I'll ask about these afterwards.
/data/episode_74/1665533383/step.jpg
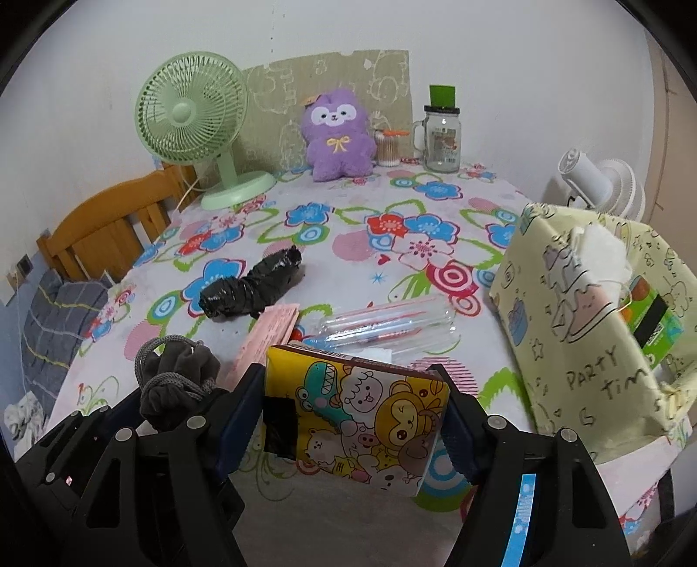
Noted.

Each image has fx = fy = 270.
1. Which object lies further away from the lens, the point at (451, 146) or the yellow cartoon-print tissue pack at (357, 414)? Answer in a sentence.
My answer is the point at (451, 146).
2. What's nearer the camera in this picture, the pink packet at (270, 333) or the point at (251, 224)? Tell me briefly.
Looks like the pink packet at (270, 333).
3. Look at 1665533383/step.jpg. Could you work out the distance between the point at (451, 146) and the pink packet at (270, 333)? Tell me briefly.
Approximately 48.0 cm.
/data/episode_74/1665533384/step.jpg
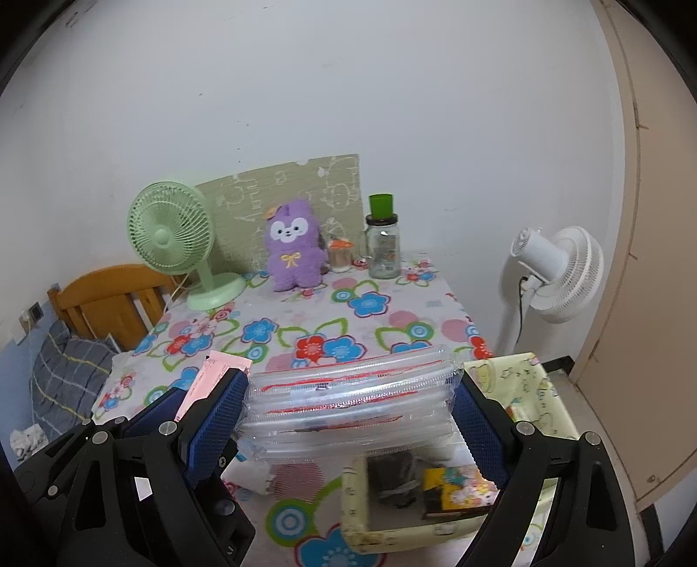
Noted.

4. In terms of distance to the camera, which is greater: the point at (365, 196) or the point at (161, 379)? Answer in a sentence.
It would be the point at (365, 196).
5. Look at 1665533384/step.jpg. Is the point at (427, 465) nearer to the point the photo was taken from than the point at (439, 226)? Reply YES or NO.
YES
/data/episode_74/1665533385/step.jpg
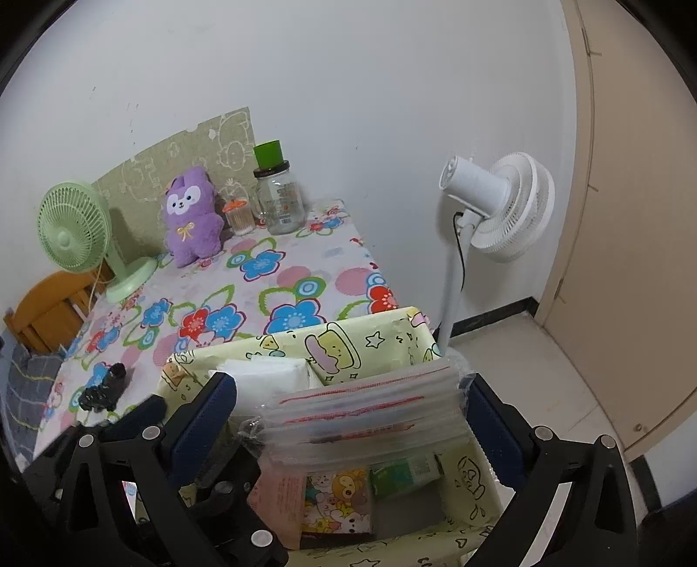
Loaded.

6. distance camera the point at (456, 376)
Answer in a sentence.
I'd say 9.9 cm.
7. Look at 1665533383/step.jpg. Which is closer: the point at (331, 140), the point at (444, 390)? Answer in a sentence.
The point at (444, 390) is nearer the lens.
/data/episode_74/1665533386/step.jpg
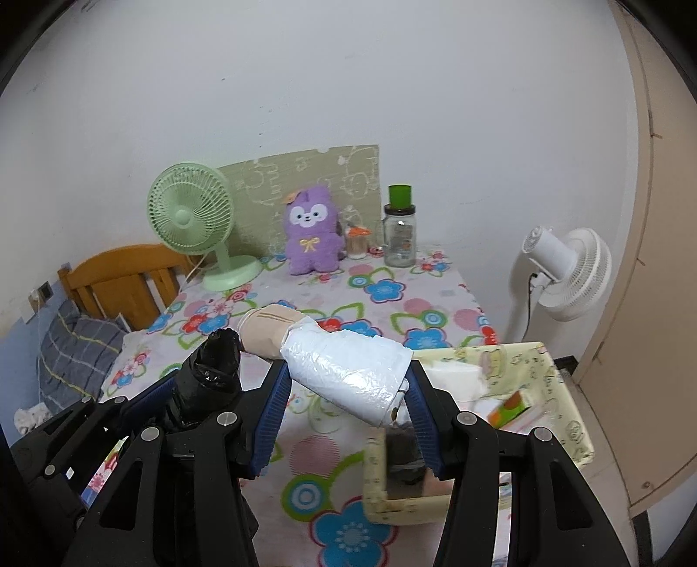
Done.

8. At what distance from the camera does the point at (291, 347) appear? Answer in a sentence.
The depth is 11.4 cm.
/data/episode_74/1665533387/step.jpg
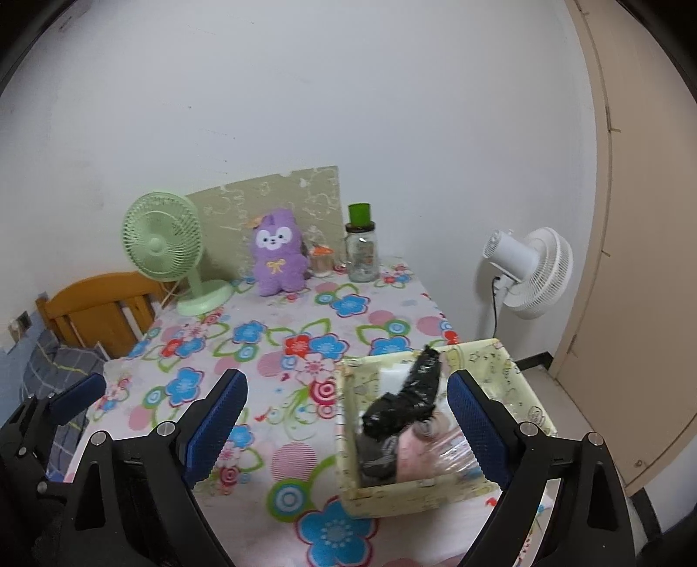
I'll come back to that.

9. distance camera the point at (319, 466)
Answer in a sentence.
Its depth is about 27.1 cm.
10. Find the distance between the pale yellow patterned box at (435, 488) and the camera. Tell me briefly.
About 15.5 cm from the camera.
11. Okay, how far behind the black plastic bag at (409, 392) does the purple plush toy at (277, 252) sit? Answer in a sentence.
It's 40.0 cm farther away.
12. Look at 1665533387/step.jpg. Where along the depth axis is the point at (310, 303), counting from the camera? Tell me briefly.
Maybe 60.5 cm.
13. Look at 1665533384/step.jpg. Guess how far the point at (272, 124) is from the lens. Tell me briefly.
Around 55.0 cm.
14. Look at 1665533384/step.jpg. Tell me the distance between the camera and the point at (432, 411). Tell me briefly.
About 10.3 cm.
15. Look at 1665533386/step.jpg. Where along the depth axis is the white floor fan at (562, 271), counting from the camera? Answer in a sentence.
Its depth is about 55.3 cm.
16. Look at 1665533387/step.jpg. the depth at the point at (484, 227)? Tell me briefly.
Estimated at 77.3 cm.
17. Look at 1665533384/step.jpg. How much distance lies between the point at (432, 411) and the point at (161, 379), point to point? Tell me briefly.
Straight line: 48.5 cm.
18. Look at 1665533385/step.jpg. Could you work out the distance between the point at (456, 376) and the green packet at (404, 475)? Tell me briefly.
Somewhere around 8.2 cm.
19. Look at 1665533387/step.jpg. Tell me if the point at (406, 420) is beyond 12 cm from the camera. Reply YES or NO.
YES
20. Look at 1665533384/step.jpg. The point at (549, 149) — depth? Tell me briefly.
Around 55.1 cm.
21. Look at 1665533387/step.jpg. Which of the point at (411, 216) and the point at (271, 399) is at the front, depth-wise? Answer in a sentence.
That's the point at (271, 399).
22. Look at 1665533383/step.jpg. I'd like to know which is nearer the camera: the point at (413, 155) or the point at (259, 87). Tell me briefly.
The point at (259, 87), I think.
